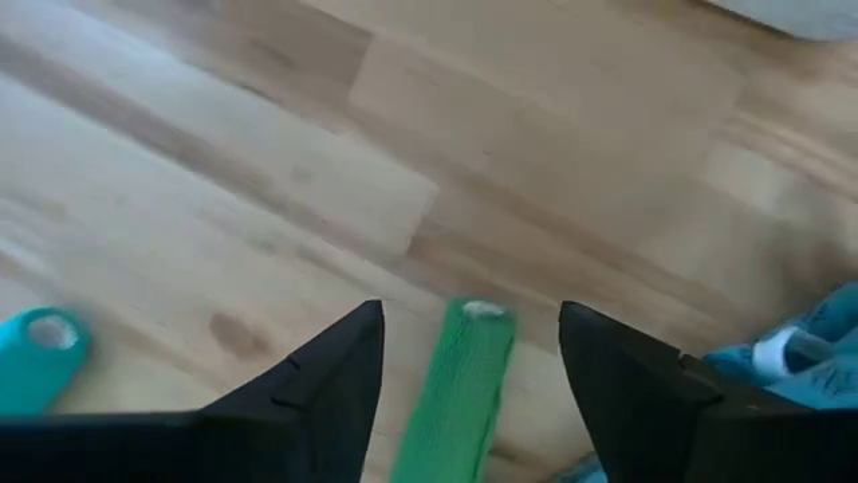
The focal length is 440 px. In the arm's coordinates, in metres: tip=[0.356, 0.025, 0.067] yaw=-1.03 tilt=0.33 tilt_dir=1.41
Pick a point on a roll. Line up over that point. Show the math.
Roll: pixel (460, 383)
Spot straight below the gripper: (509, 263)
Gap right in the picture ≈ -0.020 m
Gap up in the picture ≈ -0.052 m
Picture right, in the arm's axes = (cos(yaw), sin(yaw)) = (cos(-1.03), sin(-1.03)) = (0.515, -0.857)
Picture up, in the arm's axes = (-sin(yaw), cos(yaw)) = (0.857, 0.515)
Move = gap right × picture right + gap up × picture up = -0.020 × (0.515, -0.857) + (-0.052) × (0.857, 0.515) = (-0.055, -0.010) m
Target = tip + move = (0.356, 0.025) + (-0.055, -0.010) = (0.301, 0.015) m
Distance to move = √((-0.055)² + (-0.010)²) = 0.056 m
Lined up already (within 0.02 m)? 0.056 ≥ 0.02, so no
